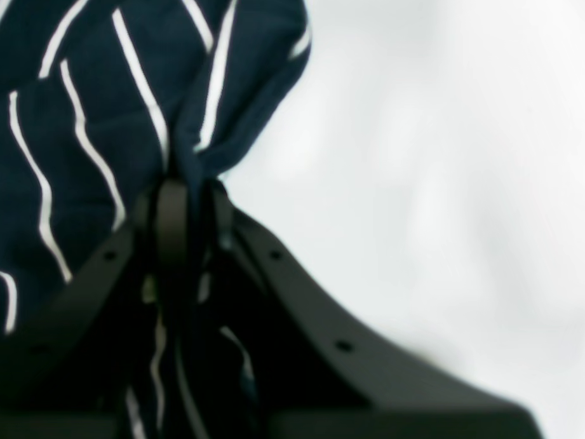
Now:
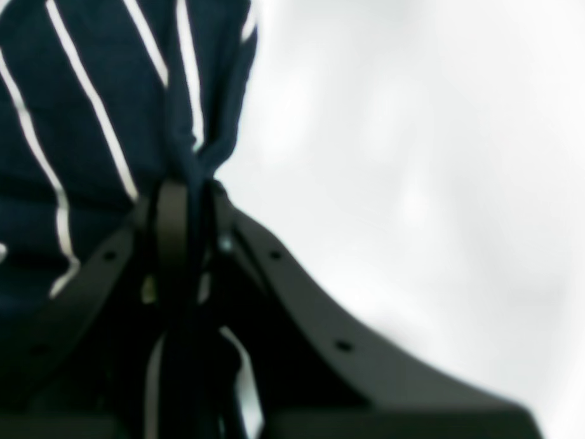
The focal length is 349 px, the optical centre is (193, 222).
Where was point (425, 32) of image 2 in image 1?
out of view
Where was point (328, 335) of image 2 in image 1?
on the gripper
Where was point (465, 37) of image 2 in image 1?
out of view
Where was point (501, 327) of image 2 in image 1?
out of view
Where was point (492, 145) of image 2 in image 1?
out of view
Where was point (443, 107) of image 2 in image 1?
out of view
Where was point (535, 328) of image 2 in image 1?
out of view
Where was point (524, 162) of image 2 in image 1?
out of view
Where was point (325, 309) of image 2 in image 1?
on the gripper
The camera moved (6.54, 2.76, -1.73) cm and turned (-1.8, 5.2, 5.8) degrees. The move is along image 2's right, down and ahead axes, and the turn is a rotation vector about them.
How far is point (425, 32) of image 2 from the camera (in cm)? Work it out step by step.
In image 1: out of view, so can't triangulate
Depth ≈ 10.7 cm
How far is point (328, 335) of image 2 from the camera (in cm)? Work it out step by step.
In image 1: it moves with the camera, so can't triangulate
Depth ≈ 6.0 cm
